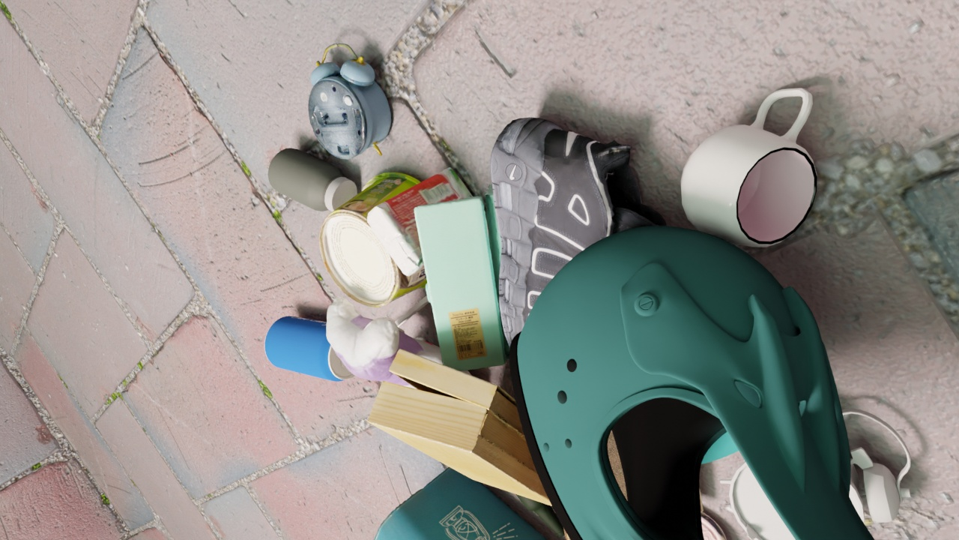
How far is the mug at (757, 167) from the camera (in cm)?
51.8
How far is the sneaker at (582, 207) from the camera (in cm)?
63.0
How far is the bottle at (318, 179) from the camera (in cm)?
84.6
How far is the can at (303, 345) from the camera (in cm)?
98.6
